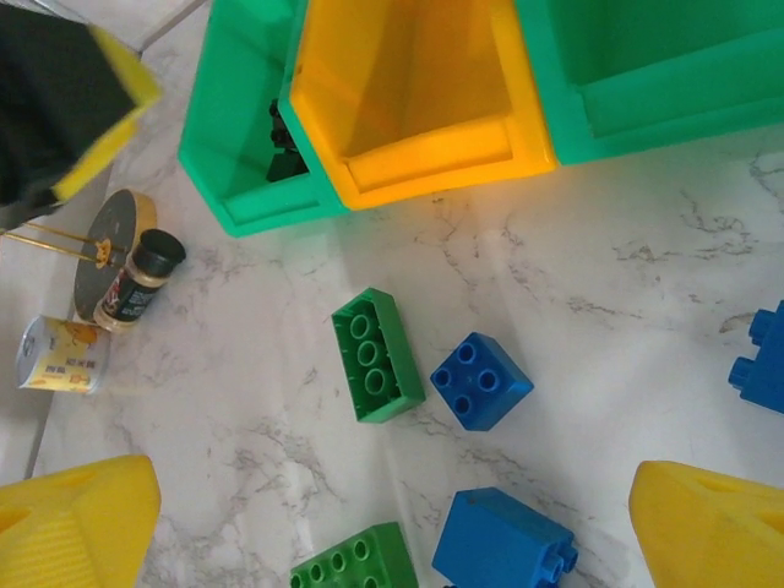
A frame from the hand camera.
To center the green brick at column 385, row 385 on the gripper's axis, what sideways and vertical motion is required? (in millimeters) left 5; down 66
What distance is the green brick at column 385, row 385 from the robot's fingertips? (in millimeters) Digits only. 144
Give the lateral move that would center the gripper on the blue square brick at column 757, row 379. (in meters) right 0.105
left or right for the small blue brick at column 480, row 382 right
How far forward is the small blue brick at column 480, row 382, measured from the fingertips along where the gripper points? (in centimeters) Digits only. 10.1
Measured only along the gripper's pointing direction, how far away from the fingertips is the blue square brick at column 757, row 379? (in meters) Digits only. 0.048
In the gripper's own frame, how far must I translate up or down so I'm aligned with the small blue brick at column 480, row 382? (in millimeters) down 46
